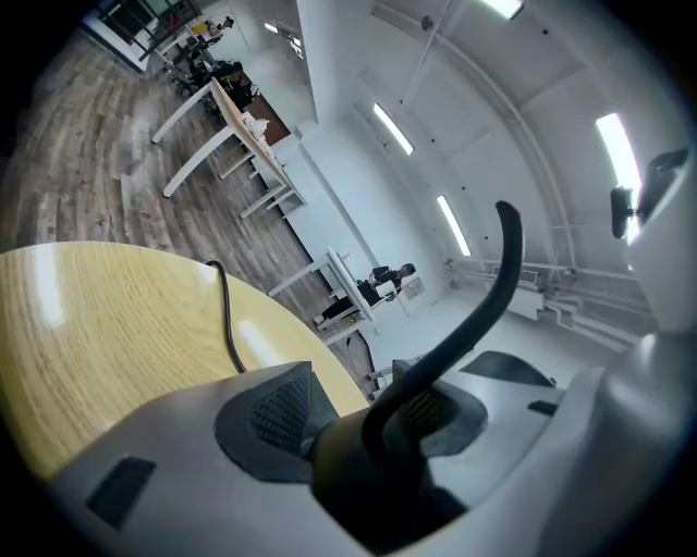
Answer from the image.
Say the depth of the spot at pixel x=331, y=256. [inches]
It's 64 inches away.

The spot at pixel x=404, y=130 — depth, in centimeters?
The camera is 285 centimeters from the spot at pixel x=404, y=130.

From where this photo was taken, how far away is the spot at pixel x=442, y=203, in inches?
Maybe 107 inches.

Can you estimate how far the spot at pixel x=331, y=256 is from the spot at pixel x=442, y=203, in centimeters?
It comes to 253 centimeters.

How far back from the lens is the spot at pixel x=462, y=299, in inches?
I'd estimate 154 inches.

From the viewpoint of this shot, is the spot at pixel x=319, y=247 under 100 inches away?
No.

